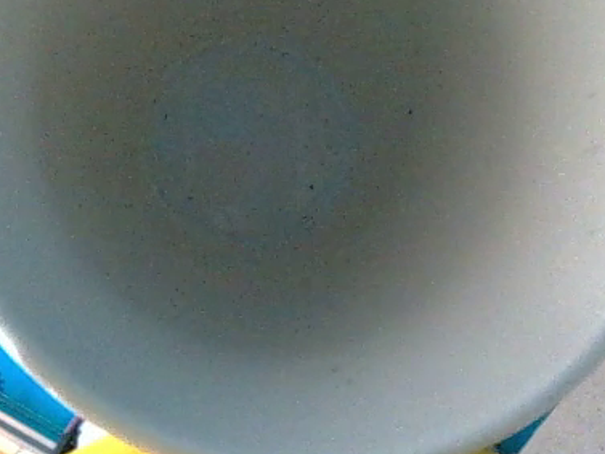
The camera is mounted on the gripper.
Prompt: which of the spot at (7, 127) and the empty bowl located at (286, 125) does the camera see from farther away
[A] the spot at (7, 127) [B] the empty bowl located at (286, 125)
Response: B

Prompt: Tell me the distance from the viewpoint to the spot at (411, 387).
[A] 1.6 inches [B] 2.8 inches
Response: B

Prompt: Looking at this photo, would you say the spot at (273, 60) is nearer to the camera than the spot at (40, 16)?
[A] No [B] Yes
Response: A

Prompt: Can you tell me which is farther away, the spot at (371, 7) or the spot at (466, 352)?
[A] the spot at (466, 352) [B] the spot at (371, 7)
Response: B

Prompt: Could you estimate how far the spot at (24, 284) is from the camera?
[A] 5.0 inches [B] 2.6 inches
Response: B

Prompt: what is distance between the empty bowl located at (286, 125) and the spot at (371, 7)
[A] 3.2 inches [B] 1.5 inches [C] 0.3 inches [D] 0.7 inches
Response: B

